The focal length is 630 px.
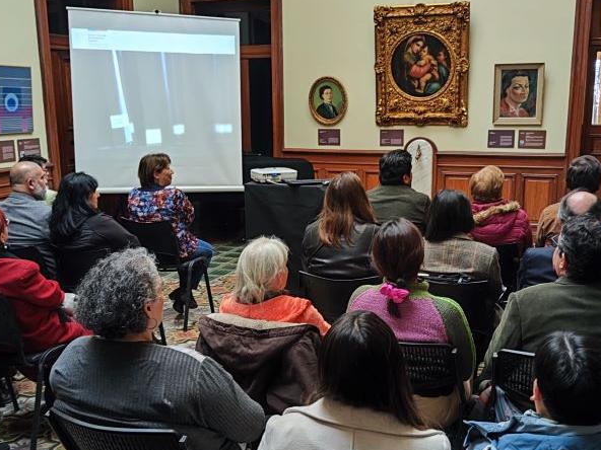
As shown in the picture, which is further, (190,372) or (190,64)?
(190,64)

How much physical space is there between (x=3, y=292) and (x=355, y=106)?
5397 mm

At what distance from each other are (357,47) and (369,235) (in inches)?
184

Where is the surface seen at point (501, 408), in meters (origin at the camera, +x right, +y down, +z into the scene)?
(0.65, 0.60, 2.06)

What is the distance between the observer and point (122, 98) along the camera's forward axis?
6520 mm

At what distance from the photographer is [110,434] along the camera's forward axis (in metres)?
1.54

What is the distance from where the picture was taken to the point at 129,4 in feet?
23.0

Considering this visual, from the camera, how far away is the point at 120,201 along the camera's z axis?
22.9ft

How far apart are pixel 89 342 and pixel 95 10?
17.6ft

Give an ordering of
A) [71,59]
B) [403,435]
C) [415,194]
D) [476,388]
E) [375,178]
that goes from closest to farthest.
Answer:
1. [403,435]
2. [476,388]
3. [415,194]
4. [71,59]
5. [375,178]

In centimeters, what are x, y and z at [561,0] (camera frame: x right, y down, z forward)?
(269, -231, 654)

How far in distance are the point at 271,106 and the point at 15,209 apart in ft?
15.2

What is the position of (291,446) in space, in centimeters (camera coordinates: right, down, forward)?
(-2, 48, 138)

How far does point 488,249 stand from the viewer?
2834 mm

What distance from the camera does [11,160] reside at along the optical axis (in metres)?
5.73

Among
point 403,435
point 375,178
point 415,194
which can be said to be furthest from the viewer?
point 375,178

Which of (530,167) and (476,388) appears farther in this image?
(530,167)

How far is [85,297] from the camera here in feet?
5.58

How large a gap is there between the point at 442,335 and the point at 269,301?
60cm

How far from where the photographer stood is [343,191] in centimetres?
324

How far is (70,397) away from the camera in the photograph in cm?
166

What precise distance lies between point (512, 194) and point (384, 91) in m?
1.84

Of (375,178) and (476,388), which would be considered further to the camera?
(375,178)
